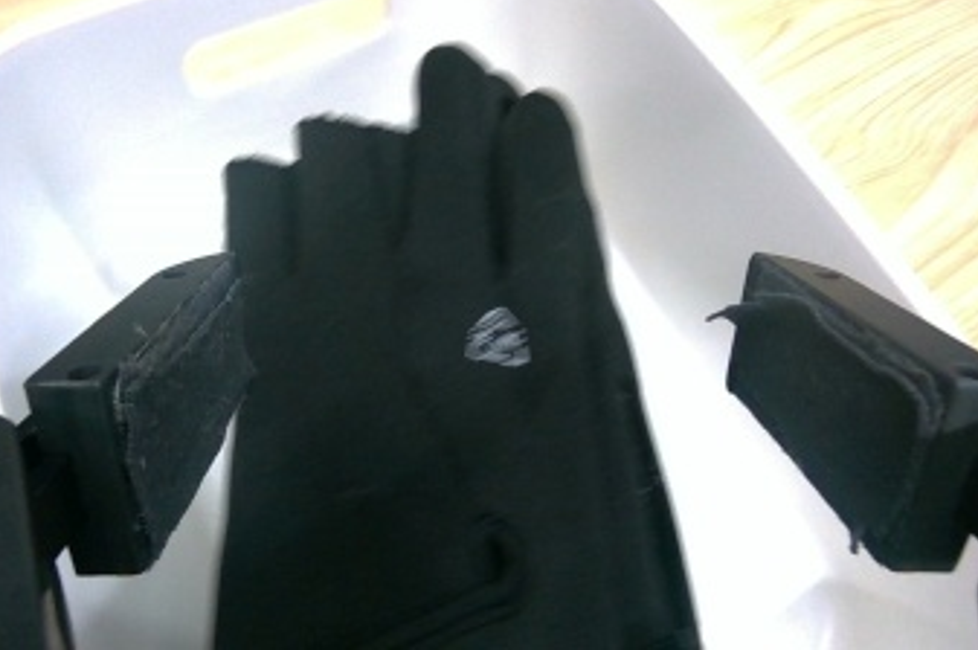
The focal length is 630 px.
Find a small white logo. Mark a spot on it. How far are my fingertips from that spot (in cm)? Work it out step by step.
Where the fingertips would meet: pixel (506, 313), depth ≈ 11.2 cm
Small white logo: pixel (497, 335), depth ≈ 19.7 cm
Forward = object depth − fingertip depth = 19.7 − 11.2 = 8.5 cm
Right of the fingertips ≈ 0.5 cm
Down from the fingertips ≈ 0.8 cm
Straight-line distance = √(forward² + right² + down²) = √(8.5² + 0.5² + 0.8²) = 8.6 cm
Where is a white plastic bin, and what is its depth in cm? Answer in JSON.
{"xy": [79, 146], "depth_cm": 20.3}
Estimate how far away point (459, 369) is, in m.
0.191
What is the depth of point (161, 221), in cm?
24.1
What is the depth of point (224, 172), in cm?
22.6
